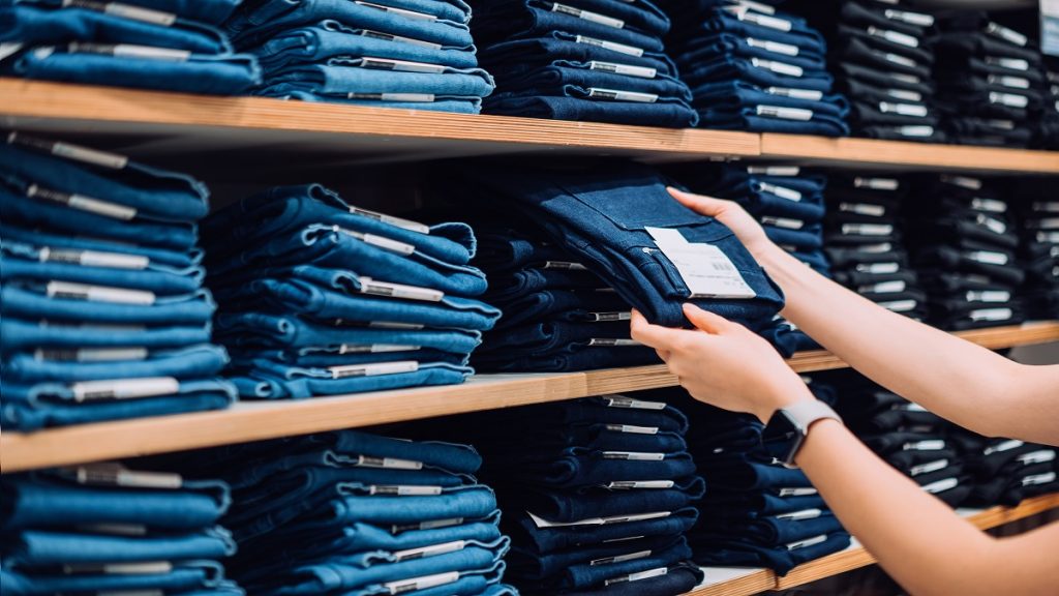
The direct distance between point x=462, y=462 and the wristwatch at x=796, y=425 works out to 0.29 m.
The estimated depth of the wristwatch from the camera is 1.28 m.
The depth of the folded denim stack at x=631, y=238 is 1.43 m.
The Euclidean distance from the folded denim stack at x=631, y=238 to point x=377, y=37 measures 0.27 m.
